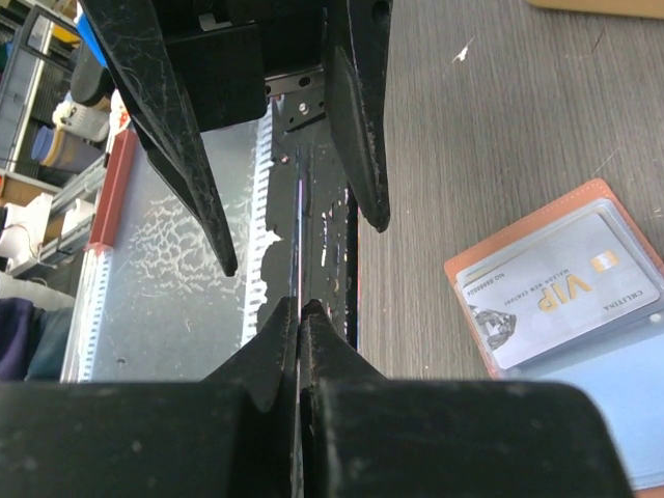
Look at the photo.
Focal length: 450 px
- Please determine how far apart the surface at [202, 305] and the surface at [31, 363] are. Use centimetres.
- The distance is about 54.5 cm.
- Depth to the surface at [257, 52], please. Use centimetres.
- About 18.1 cm.
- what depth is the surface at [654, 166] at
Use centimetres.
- Maybe 24.9 cm.
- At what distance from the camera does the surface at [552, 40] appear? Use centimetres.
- The depth is 30.6 cm.
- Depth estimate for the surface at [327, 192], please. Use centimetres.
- I'd estimate 40.9 cm.
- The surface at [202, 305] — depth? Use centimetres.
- Estimated at 48.3 cm.
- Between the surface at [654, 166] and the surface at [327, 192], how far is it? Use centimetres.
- About 23.9 cm, straight-line.
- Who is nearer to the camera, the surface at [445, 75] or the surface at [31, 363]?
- The surface at [445, 75] is nearer.
